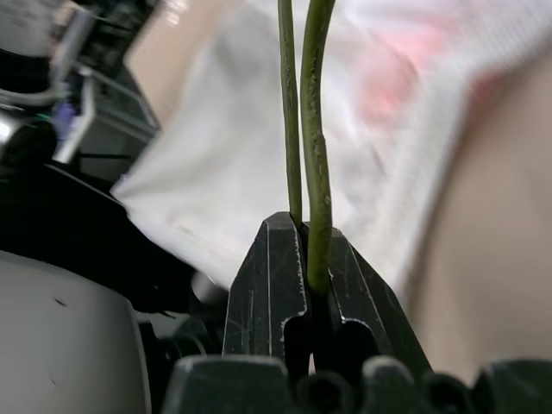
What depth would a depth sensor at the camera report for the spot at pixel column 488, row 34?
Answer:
The image puts the spot at pixel column 488, row 34 at a depth of 16.0 centimetres.
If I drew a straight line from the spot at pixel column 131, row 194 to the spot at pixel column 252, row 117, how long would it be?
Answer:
The segment joining the spot at pixel column 131, row 194 and the spot at pixel column 252, row 117 has a length of 15.1 centimetres.
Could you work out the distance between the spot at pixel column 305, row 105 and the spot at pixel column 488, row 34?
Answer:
Measured point to point, the spot at pixel column 305, row 105 and the spot at pixel column 488, row 34 are 15.1 centimetres apart.
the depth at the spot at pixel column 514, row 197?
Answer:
The distance between the lens and the spot at pixel column 514, row 197 is 14.6 centimetres.
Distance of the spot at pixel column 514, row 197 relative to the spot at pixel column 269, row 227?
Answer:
Straight-line distance, the spot at pixel column 269, row 227 to the spot at pixel column 514, row 197: 12.7 centimetres.
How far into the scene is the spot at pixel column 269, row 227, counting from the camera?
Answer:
From where the picture was taken, the spot at pixel column 269, row 227 is about 7.7 centimetres away.
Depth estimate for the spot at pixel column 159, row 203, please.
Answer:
In camera coordinates, the spot at pixel column 159, row 203 has a depth of 31.6 centimetres.
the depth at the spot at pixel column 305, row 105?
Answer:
The spot at pixel column 305, row 105 is at a depth of 6.2 centimetres.
